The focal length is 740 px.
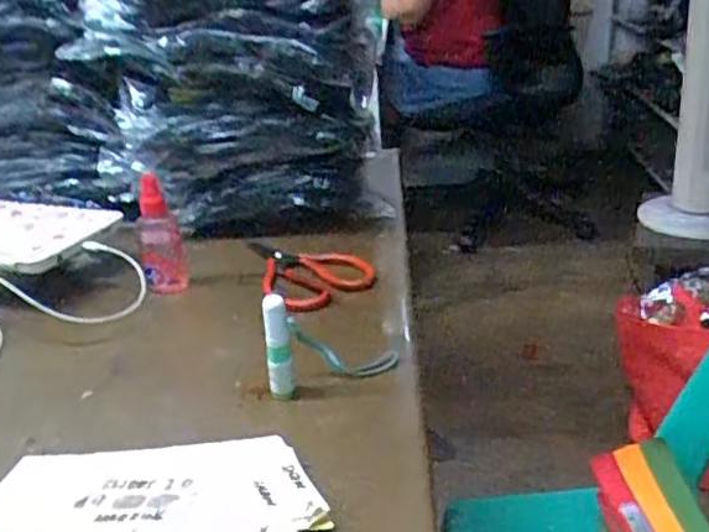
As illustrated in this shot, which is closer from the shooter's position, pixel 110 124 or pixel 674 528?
pixel 674 528

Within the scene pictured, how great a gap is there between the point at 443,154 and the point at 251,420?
2025mm

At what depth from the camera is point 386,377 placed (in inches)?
22.92

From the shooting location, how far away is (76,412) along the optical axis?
0.590 m

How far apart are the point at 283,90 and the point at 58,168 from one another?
316mm

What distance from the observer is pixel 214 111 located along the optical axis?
775 millimetres

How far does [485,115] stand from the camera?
2.352 m

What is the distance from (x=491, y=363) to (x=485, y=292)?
0.475 m

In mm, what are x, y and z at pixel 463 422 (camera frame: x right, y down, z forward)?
(245, 351, 1643)

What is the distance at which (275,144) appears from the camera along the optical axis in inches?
31.42

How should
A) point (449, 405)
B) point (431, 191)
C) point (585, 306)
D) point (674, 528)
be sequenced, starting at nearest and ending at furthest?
point (674, 528), point (449, 405), point (585, 306), point (431, 191)

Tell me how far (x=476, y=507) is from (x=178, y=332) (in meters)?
0.395

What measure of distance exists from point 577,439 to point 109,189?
3.904 ft

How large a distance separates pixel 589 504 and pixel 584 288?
1450 mm

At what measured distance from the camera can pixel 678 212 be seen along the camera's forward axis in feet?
6.230

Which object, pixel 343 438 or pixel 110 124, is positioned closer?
pixel 343 438

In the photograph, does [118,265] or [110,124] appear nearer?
[118,265]

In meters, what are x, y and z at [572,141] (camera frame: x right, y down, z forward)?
(0.794, -0.453, 2.656)

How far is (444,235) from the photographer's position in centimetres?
278.9

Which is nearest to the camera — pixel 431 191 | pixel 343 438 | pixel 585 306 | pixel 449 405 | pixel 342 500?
pixel 342 500

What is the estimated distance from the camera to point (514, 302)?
2.313m

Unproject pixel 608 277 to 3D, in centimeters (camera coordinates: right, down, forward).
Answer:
(73.1, 3.4, 209.5)

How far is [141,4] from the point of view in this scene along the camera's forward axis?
74.2 centimetres
